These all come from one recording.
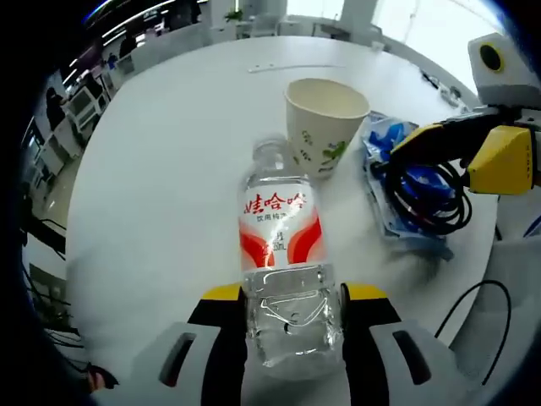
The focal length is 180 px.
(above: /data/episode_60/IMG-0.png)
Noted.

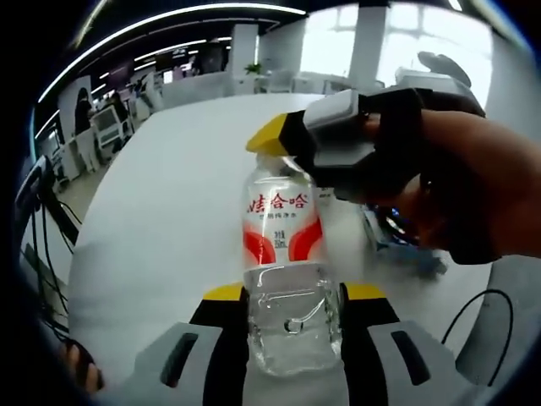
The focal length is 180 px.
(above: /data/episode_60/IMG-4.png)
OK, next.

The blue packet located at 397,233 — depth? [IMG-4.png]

About 17.0 centimeters

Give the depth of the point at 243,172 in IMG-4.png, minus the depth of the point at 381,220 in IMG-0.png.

10.1 centimeters

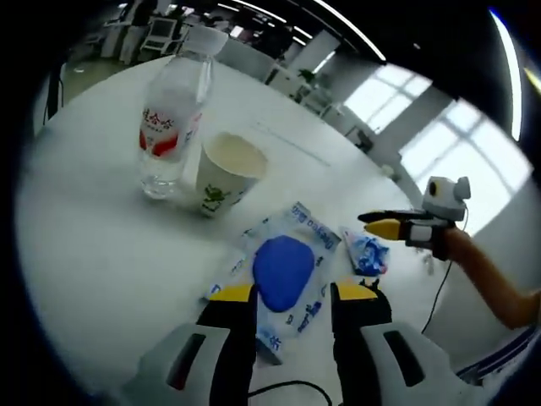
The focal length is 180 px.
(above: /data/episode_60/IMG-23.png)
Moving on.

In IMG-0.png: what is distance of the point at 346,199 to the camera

About 17.0 centimeters

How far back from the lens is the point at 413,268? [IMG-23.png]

About 54.7 centimeters

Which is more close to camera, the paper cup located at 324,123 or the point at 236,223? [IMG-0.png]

The paper cup located at 324,123

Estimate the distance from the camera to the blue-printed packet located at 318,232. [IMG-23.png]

About 27.6 centimeters

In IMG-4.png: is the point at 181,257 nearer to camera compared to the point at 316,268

No

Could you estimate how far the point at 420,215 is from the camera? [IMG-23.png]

About 23.1 centimeters

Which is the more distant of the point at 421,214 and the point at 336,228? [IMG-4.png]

The point at 336,228

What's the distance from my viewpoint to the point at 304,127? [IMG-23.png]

About 64.1 centimeters

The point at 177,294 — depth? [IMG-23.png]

About 12.6 centimeters

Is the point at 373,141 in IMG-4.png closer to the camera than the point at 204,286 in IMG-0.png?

Yes

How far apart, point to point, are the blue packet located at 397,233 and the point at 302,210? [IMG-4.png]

About 13.3 centimeters

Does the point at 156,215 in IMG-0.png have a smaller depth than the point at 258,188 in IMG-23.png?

Yes

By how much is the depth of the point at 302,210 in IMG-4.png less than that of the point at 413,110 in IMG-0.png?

20.2 centimeters

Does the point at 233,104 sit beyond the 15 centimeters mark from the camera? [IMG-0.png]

Yes

